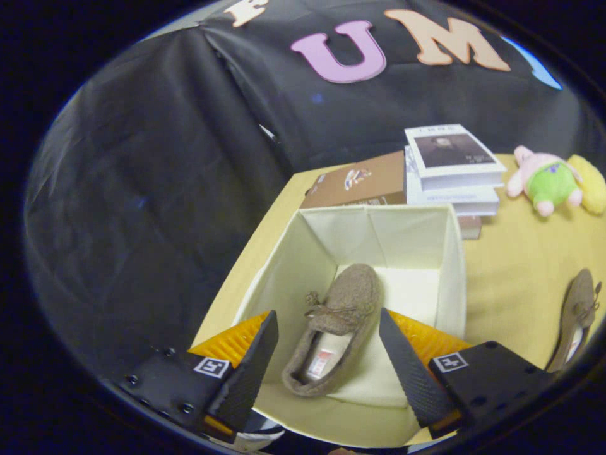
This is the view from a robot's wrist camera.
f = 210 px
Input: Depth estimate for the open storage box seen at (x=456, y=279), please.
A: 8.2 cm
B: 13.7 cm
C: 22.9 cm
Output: B
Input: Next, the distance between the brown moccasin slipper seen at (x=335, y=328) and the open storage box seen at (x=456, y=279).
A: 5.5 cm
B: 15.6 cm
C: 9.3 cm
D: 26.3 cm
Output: B
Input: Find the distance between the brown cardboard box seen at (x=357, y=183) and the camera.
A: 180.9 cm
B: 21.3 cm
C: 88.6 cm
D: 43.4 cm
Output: D
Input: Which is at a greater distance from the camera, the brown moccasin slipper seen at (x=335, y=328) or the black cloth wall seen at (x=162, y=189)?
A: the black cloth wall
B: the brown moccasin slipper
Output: A
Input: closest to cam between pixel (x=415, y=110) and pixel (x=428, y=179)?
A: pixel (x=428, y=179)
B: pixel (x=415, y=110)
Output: A
